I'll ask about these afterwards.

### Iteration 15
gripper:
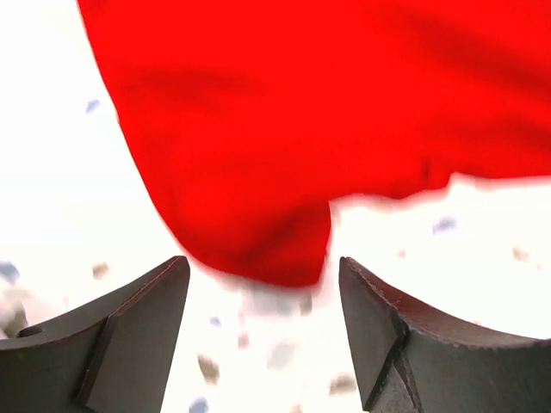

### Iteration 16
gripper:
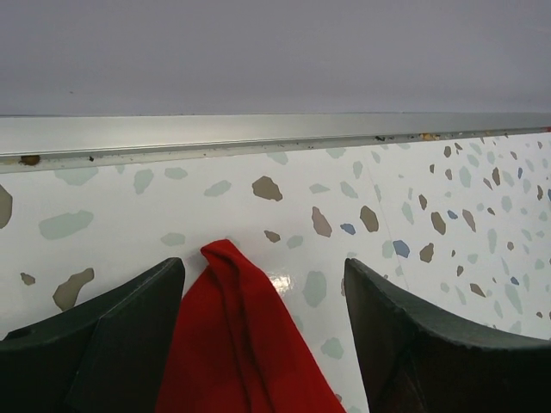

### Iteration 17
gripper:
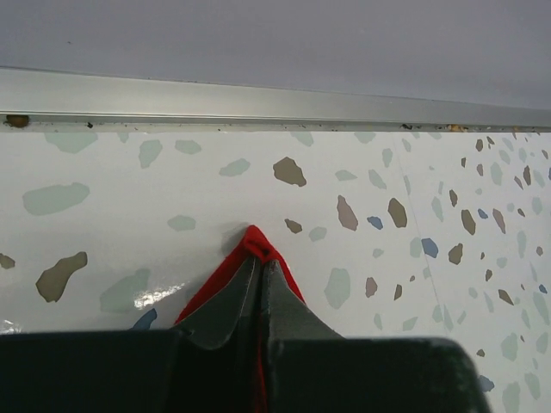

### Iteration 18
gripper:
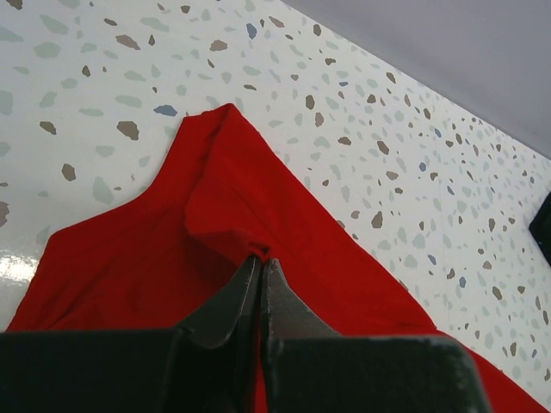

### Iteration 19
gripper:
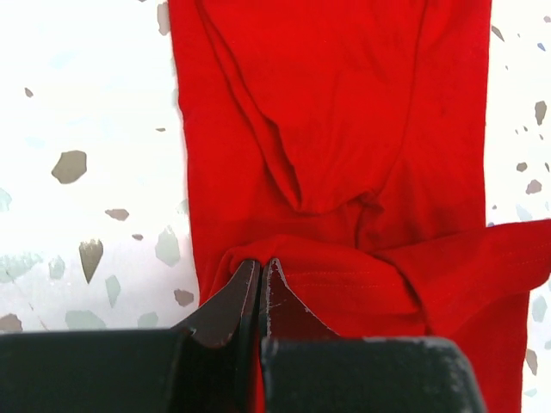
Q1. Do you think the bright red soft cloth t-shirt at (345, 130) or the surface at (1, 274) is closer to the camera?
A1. the surface at (1, 274)

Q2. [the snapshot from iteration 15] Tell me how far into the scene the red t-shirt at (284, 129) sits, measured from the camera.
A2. approximately 0.196 m

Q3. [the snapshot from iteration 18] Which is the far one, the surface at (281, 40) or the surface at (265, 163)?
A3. the surface at (281, 40)

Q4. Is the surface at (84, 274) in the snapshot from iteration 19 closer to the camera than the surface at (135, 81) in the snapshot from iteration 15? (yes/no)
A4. yes

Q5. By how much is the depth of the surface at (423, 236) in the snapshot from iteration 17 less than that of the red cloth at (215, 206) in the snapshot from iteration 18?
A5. 0.063 m

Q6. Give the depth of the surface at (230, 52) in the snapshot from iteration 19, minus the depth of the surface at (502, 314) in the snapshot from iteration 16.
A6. -0.068 m

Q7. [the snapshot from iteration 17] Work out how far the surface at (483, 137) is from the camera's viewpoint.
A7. approximately 0.276 m

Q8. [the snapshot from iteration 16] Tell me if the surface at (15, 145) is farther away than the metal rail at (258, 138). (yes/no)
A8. no

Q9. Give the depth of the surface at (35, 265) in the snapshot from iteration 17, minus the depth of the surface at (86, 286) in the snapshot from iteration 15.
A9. -0.088 m

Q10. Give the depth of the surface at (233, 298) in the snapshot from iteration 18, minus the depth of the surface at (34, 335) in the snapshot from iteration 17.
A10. 0.062 m

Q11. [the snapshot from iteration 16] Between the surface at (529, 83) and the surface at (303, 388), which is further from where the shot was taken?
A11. the surface at (529, 83)

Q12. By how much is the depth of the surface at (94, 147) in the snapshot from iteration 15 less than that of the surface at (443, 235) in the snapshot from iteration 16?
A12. 0.061 m

